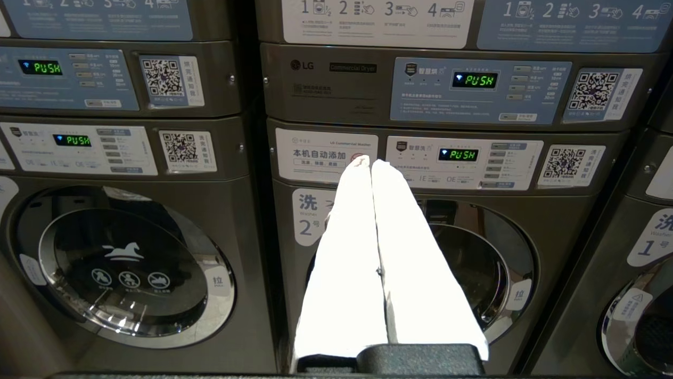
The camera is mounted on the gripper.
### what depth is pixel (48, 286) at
About 907 mm from the camera.

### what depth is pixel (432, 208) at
About 707 mm from the camera.

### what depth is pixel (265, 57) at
About 582 mm from the camera.

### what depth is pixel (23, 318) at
About 1006 mm from the camera.

